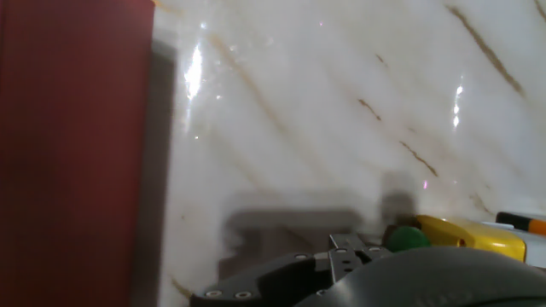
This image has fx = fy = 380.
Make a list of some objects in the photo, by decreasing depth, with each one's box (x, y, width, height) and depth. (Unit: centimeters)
- black and orange marker: [496, 211, 50, 24], 25.9 cm
- green round object: [386, 226, 45, 26], 25.5 cm
- yellow plastic object: [417, 215, 109, 47], 23.5 cm

